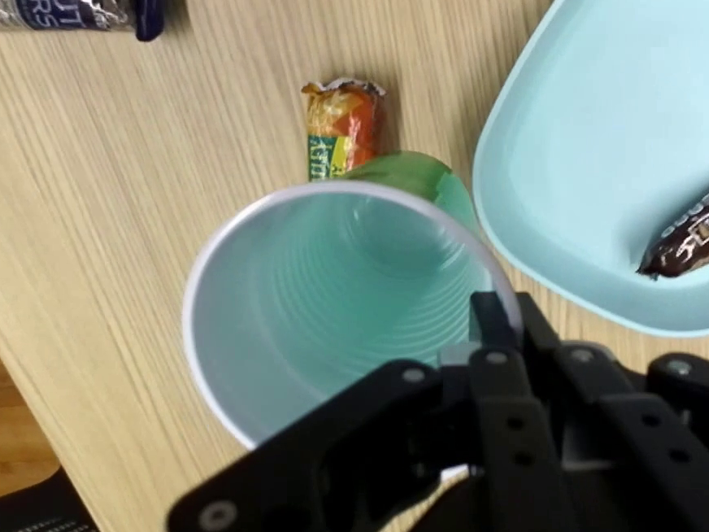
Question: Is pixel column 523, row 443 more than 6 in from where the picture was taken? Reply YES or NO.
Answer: NO

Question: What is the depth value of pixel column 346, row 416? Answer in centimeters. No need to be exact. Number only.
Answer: 11

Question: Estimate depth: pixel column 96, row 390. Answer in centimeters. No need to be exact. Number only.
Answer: 45

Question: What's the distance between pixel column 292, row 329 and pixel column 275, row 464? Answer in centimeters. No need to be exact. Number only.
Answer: 11

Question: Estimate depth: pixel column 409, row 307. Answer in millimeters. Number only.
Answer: 242

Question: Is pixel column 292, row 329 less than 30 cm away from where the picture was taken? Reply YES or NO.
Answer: YES

